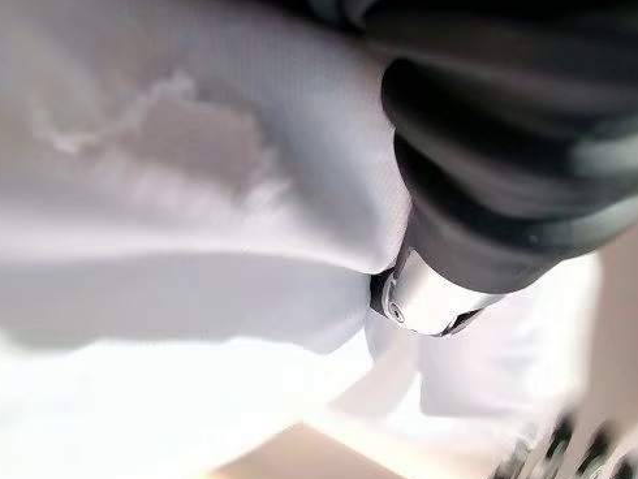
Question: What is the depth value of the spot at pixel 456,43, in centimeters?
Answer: 5.3 cm

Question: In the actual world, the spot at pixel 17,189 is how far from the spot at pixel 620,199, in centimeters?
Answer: 11.7 cm

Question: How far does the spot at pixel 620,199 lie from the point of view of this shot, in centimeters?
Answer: 7.1 cm

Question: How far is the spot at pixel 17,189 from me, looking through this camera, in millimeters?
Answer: 87 mm

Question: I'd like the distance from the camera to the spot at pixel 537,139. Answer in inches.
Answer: 2.4 in

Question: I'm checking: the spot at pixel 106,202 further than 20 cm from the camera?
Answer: no

